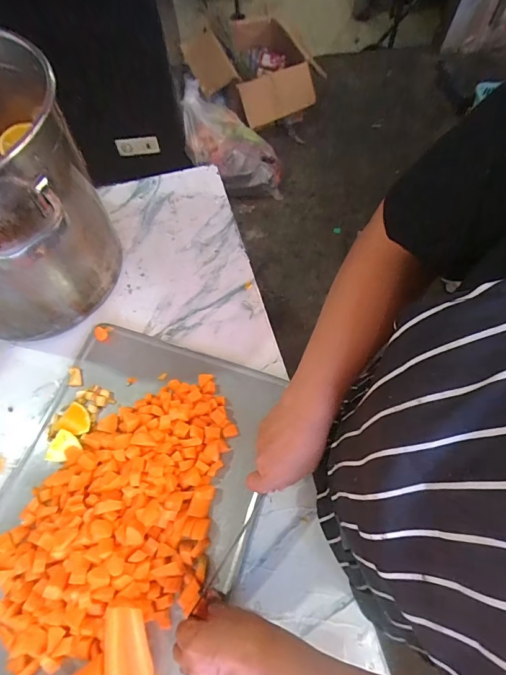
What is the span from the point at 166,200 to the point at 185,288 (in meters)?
0.204

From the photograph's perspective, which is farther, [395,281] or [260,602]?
[260,602]

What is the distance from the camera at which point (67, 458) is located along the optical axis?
1.676 feet

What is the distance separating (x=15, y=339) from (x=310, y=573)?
0.529 m

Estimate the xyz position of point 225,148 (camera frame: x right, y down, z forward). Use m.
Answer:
(-0.108, -0.742, 1.470)

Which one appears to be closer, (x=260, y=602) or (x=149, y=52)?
(x=260, y=602)

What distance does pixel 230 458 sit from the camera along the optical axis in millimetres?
519

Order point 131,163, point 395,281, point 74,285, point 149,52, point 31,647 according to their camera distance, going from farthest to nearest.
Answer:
point 131,163 > point 149,52 > point 74,285 > point 31,647 > point 395,281

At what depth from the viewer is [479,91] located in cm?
142.7

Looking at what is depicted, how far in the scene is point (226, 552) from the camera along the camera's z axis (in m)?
0.472

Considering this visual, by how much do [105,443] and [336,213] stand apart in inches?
54.31

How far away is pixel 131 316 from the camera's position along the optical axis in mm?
617

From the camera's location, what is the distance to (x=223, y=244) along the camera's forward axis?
67.0 centimetres

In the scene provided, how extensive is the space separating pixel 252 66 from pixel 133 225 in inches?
60.27

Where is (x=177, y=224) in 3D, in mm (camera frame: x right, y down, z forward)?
(-140, -211, 697)

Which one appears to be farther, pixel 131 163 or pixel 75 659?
pixel 131 163

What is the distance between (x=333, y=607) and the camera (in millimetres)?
446

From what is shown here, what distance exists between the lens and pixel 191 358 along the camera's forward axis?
1.895 feet

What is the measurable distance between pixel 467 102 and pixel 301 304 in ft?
4.616

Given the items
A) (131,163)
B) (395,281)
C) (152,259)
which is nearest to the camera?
(395,281)

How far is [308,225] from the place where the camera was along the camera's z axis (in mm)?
1609

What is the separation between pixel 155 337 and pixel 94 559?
30.6cm

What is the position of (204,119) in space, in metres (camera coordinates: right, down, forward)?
(-0.184, -0.823, 1.413)
